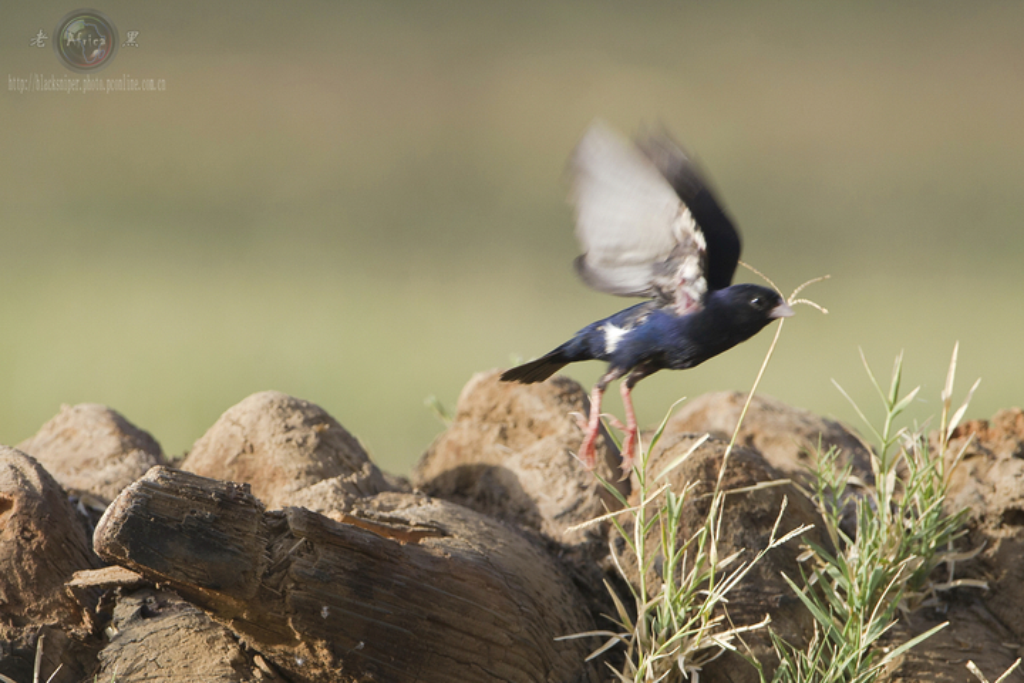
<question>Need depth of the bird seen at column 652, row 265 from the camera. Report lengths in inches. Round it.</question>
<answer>13 inches</answer>
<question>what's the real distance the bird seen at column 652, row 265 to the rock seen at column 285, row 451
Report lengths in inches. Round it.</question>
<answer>5 inches</answer>
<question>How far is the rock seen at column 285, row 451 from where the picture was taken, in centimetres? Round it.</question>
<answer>39 centimetres</answer>
